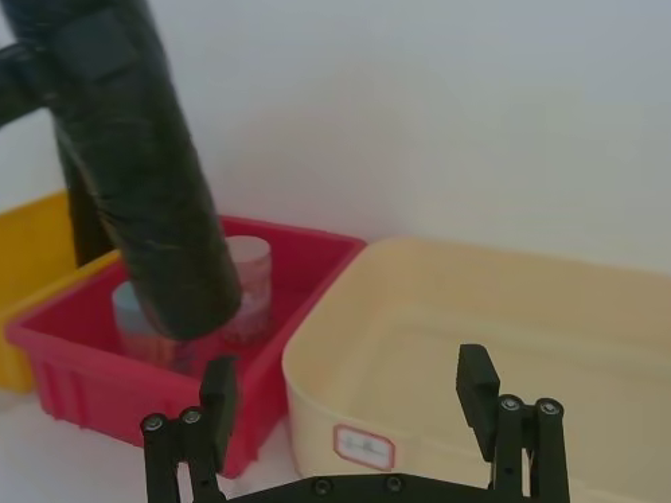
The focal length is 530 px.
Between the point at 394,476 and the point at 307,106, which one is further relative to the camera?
the point at 307,106

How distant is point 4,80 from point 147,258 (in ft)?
0.28

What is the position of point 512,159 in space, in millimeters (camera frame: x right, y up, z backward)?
(141, 73, -424)

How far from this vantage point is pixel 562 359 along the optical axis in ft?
1.41

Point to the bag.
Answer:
(136, 159)

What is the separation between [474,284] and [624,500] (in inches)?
10.04

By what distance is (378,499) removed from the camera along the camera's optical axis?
0.11 metres

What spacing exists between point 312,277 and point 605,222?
0.825 ft

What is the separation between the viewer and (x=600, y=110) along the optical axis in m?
0.39

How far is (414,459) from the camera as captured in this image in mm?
248

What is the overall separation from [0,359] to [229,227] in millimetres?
226

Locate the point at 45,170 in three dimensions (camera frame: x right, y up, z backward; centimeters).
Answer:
(-34.6, 9.7, -62.0)

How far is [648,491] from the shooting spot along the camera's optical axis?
1.054 ft

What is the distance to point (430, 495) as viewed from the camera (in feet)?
0.36

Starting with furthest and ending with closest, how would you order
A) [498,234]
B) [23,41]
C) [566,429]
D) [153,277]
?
[498,234], [566,429], [153,277], [23,41]

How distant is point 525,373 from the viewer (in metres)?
0.42

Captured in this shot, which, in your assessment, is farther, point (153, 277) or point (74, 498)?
point (74, 498)

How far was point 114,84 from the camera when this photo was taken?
0.589 feet
